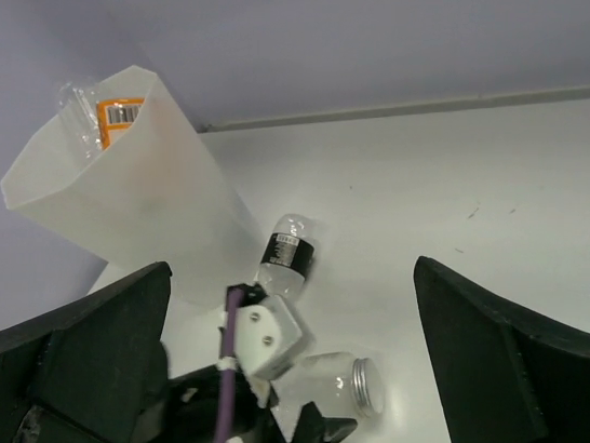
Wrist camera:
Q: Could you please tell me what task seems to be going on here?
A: Possibly putting items into a white bin
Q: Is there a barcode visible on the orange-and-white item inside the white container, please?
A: Yes, there is.
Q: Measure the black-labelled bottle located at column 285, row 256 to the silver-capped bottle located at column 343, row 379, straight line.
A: 16.2 centimetres
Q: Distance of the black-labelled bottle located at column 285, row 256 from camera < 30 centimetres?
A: No
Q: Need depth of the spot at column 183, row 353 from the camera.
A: 59.7 centimetres
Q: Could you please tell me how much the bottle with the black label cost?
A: Sorry, the photo can't show its price.
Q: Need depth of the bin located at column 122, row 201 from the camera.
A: 43.7 centimetres
